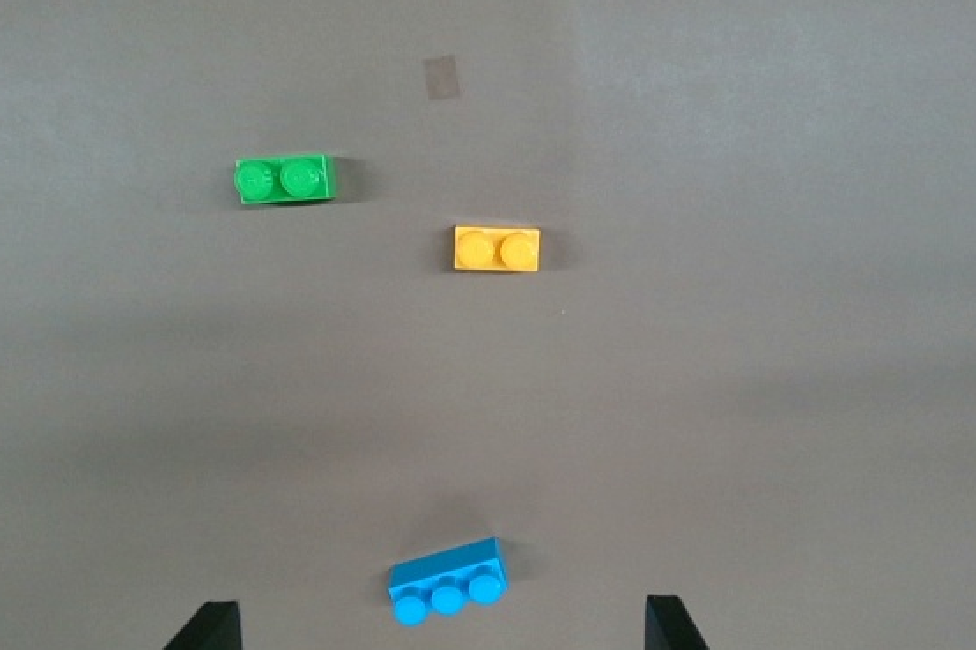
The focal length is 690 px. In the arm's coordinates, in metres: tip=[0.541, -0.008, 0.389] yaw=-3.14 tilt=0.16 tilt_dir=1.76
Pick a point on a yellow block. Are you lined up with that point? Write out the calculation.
Yellow block: at (481, 249)
Where the gripper would land: (461, 310)
Gap right in the picture ≈ 0.017 m
Gap up in the picture ≈ 0.053 m
Picture right, in the arm's axes = (cos(yaw), sin(yaw)) = (cos(-3.14), sin(-3.14)) = (-1.000, -0.002)
Picture up, in the arm's axes = (-sin(yaw), cos(yaw)) = (0.002, -1.000)
Move = gap right · picture right + gap up · picture up = 0.017 · (-1.000, -0.002) + 0.053 · (0.002, -1.000) = (-0.017, -0.053) m
Target = tip + move = (0.541, -0.008) + (-0.017, -0.053) = (0.524, -0.061) m
Distance to move = √((-0.017)² + (-0.053)²) = 0.056 m
Lined up (within 0.02 m)? 0.056 ≥ 0.02, so no
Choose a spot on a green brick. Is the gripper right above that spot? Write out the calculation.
Green brick: at (286, 178)
Where the gripper would land: (461, 310)
Gap right in the picture ≈ -0.119 m
Gap up in the picture ≈ 0.105 m
Picture right, in the arm's axes = (cos(yaw), sin(yaw)) = (cos(-3.14), sin(-3.14)) = (-1.000, -0.002)
Picture up, in the arm's axes = (-sin(yaw), cos(yaw)) = (0.002, -1.000)
Move = gap right · picture right + gap up · picture up = -0.119 · (-1.000, -0.002) + 0.105 · (0.002, -1.000) = (0.119, -0.105) m
Target = tip + move = (0.541, -0.008) + (0.119, -0.105) = (0.660, -0.113) m
Distance to move = √(0.119² + (-0.105)²) = 0.159 m
Lined up (within 0.02 m)? 0.159 ≥ 0.02, so no
